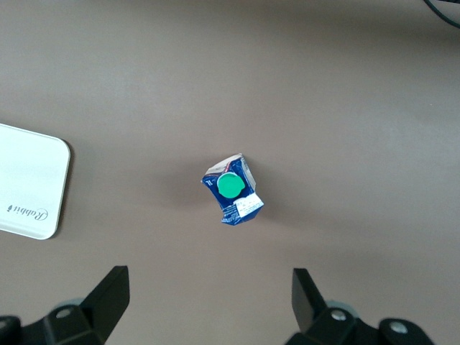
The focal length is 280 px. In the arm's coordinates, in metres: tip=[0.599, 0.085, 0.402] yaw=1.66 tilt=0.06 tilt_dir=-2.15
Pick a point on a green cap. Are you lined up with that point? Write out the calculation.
Green cap: at (231, 185)
Going straight down, the gripper lands at: (230, 205)
Error right in the image ~ 0.001 m
Error up in the image ~ 0.027 m
Image right, in the arm's axes = (cos(yaw), sin(yaw)) = (cos(1.66), sin(1.66)) = (-0.089, 0.996)
Image up, in the arm's axes = (-sin(yaw), cos(yaw)) = (-0.996, -0.089)
Move = error right * image right + error up * image up = 0.001 * (-0.089, 0.996) + 0.027 * (-0.996, -0.089) = (-0.027, -0.001) m
New position = tip + move = (0.599, 0.085) + (-0.027, -0.001) = (0.572, 0.084) m
Distance to move = sqrt((-0.027)**2 + (-0.001)**2) = 0.027 m
Lined up (within 0.02 m)? 0.027 >= 0.02, so no
